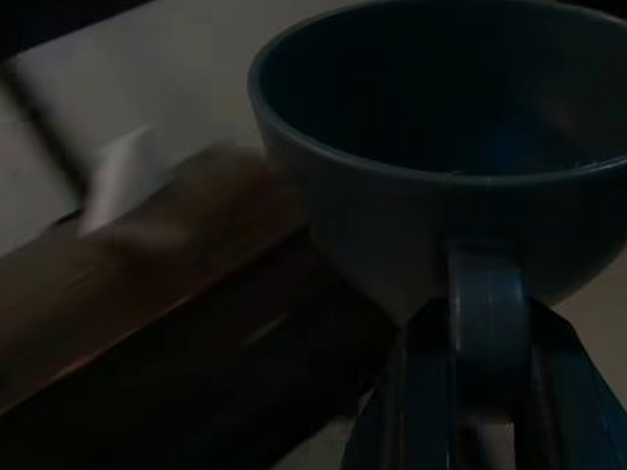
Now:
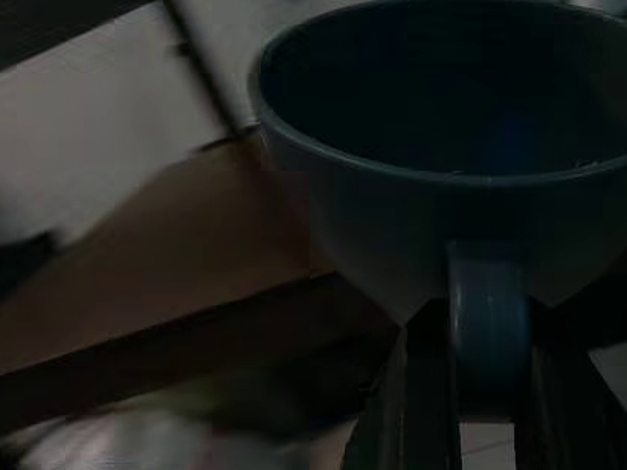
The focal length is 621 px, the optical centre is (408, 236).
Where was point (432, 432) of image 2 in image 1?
on the gripper
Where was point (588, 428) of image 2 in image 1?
on the gripper
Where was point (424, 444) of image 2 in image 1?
on the gripper
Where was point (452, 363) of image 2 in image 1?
on the gripper
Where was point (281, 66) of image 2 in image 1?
on the gripper
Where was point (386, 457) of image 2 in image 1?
on the gripper
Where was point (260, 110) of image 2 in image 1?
on the gripper
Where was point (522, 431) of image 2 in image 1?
on the gripper
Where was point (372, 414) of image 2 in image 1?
on the gripper
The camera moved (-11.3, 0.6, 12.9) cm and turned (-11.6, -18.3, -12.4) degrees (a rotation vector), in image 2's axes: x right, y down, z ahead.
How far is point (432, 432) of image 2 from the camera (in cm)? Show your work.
Same point in image 1: it moves with the camera, so can't triangulate
Estimated depth ~ 7.3 cm
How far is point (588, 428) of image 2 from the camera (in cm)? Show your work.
Same point in image 1: it moves with the camera, so can't triangulate
Estimated depth ~ 7.4 cm
